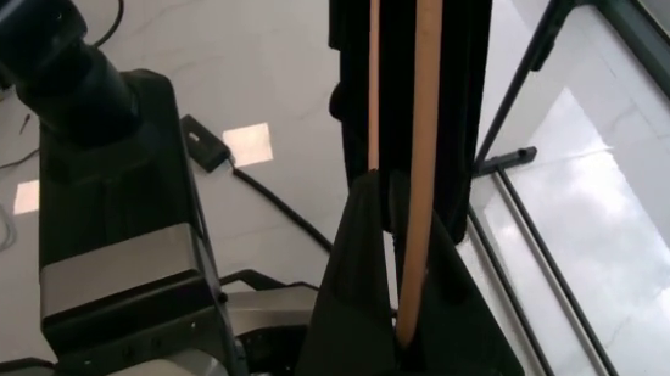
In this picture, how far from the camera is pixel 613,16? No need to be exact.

Its depth is about 136 centimetres.

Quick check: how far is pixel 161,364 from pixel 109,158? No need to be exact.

I'd say 22 centimetres.

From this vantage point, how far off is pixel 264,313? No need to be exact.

Roughly 81 centimetres.

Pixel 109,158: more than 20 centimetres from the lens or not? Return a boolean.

true

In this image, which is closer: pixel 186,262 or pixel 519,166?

It's pixel 186,262.

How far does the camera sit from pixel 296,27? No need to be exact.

Depth: 148 centimetres.

